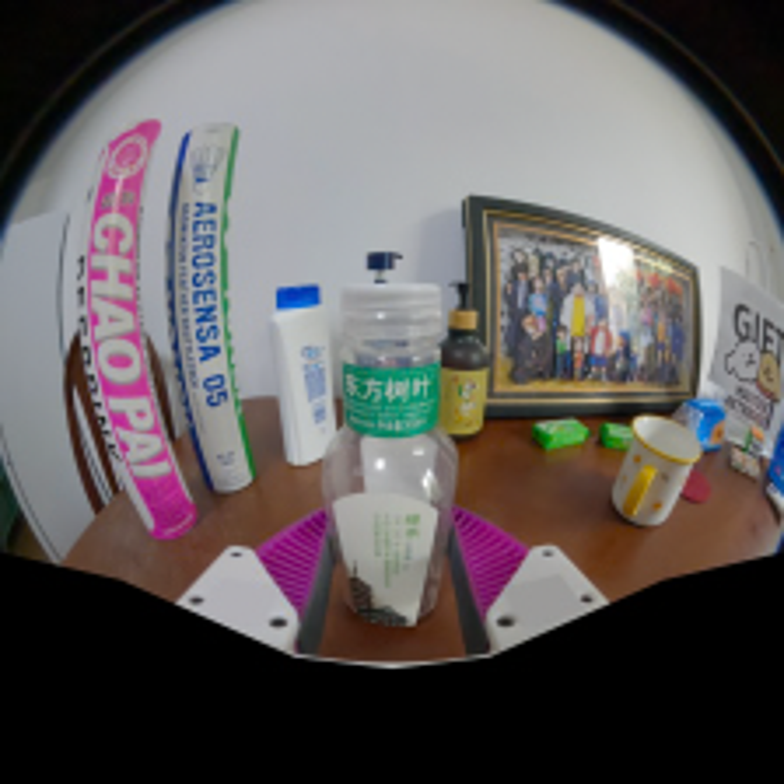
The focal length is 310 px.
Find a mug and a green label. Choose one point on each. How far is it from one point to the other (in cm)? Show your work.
Mug: at (645, 470), depth: about 18.5 cm
Green label: at (376, 400), depth: about 10.2 cm
Gap in the image plane: about 23.1 cm
Depth gap = 18.5 - 10.2 = 8.3 cm
Total distance = sqrt(gap in the image plane^2 + depth gap^2) = sqrt(23.1^2 + 8.3^2) = 24.5 cm
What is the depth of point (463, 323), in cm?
35.5
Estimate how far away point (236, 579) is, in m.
0.073
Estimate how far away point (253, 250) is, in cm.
45.6
